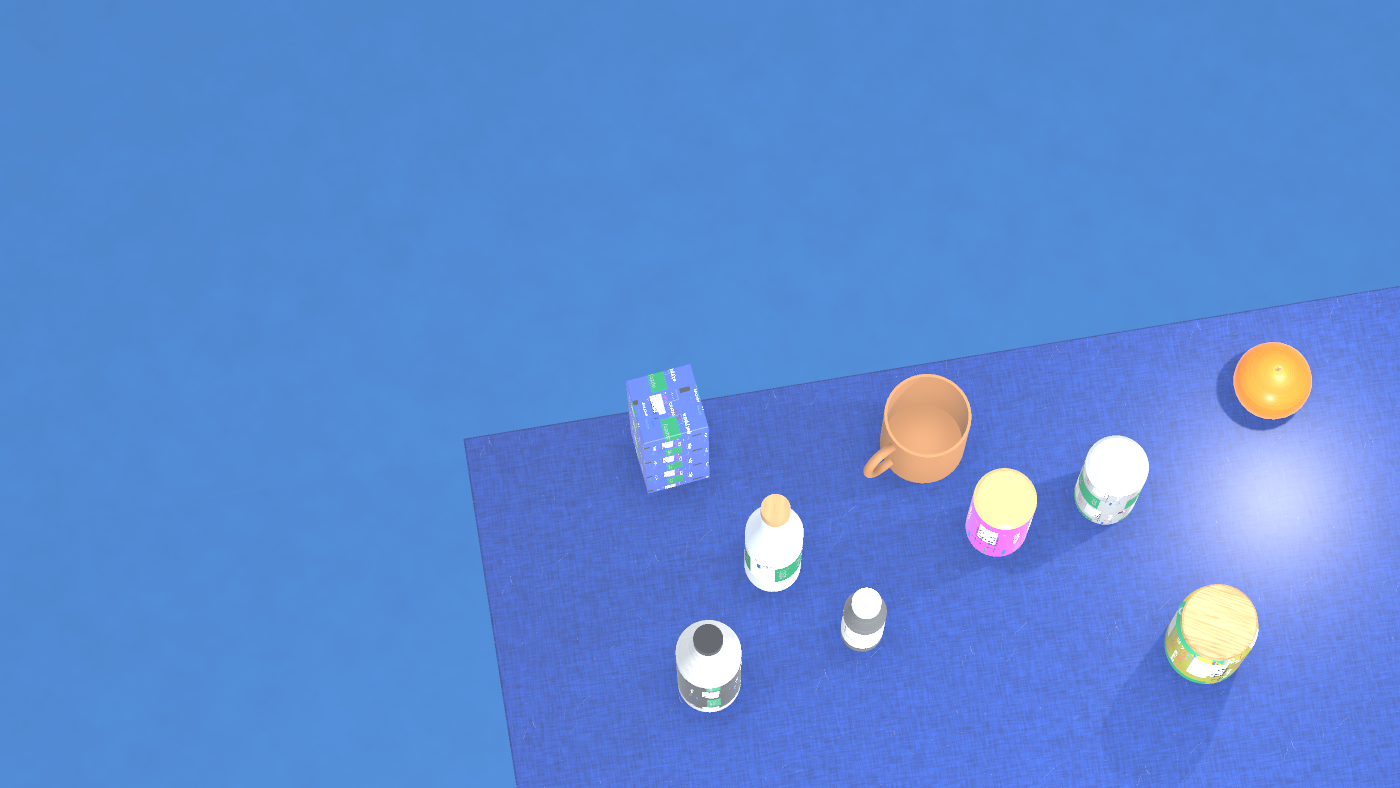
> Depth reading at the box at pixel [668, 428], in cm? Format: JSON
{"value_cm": 325}
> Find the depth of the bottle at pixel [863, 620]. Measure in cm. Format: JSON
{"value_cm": 327}
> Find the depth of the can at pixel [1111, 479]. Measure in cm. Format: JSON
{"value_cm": 331}
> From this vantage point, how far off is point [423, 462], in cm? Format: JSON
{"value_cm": 439}
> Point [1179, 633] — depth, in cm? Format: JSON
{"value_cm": 328}
